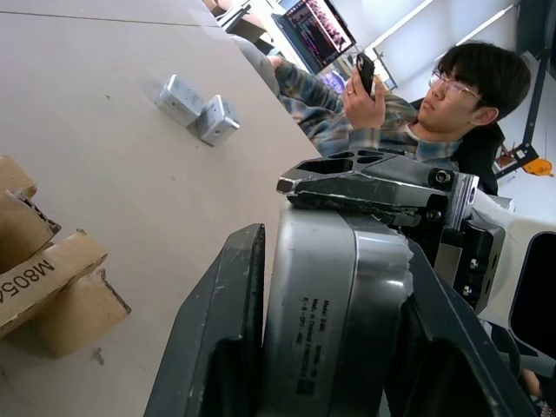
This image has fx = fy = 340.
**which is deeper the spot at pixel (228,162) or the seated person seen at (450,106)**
The seated person seen at (450,106).

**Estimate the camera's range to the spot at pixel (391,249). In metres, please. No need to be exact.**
0.07 metres.

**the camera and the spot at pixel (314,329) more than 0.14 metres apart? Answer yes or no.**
No.

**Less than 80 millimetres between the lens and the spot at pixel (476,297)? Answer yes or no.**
No.

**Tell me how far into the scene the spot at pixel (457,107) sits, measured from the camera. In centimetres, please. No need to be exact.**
87 centimetres.

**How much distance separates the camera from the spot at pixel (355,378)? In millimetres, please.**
62 millimetres.

